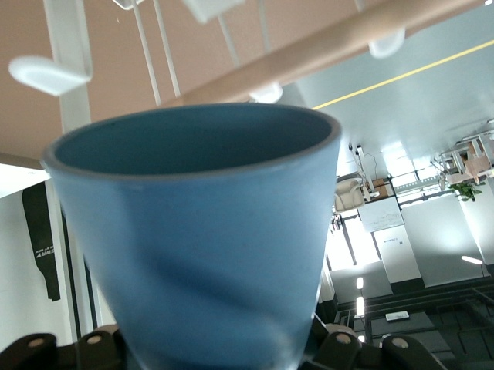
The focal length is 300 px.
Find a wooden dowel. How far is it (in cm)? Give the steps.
Position in the image: (323, 49)
Endpoints: (314, 32), (328, 66)
Apparent size = sqrt((328 - 314)**2 + (66 - 32)**2) = 37 px
Real size ~ 1.6 cm
Depth = focal length * real size / apparent size = 300 * 1.6 / 37 = 13.0 cm
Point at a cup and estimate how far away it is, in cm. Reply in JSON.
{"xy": [192, 240], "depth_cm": 6.6}
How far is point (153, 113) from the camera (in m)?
0.112
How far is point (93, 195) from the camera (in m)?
0.063
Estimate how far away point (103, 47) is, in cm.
31.8
